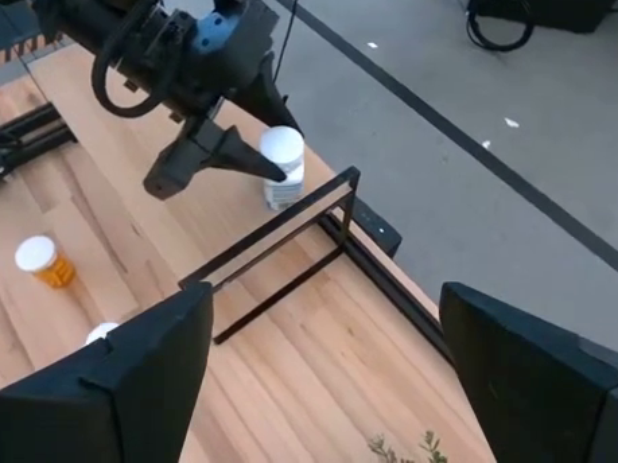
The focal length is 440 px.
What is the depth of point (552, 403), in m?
0.068
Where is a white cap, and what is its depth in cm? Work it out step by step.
Position in the image: (38, 249)
Opposite edges: (15, 260), (54, 247)
Span in pixels = √((54 - 15)² + (260 - 247)²) = 41 px
Real span ≈ 4.6 cm
Distance from the camera = focal length · real span / span in pixels = 440 · 4.6 / 41 = 49.4 cm
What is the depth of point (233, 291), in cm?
55.9
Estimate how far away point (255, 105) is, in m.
0.381
